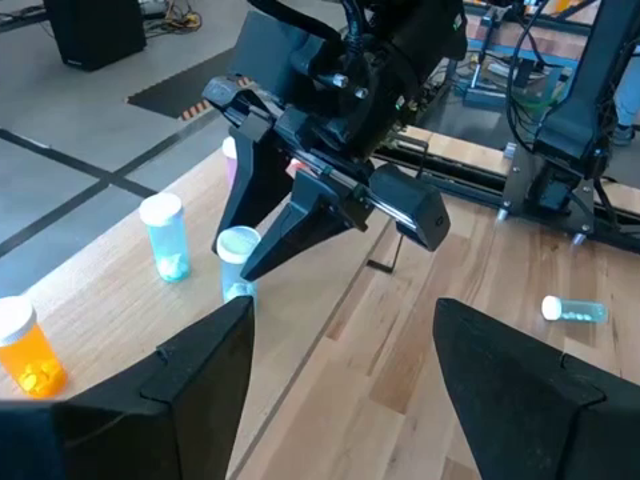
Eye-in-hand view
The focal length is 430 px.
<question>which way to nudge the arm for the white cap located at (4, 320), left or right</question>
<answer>Left, that's it.</answer>
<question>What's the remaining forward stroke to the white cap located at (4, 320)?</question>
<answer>About 89mm along the axis.</answer>
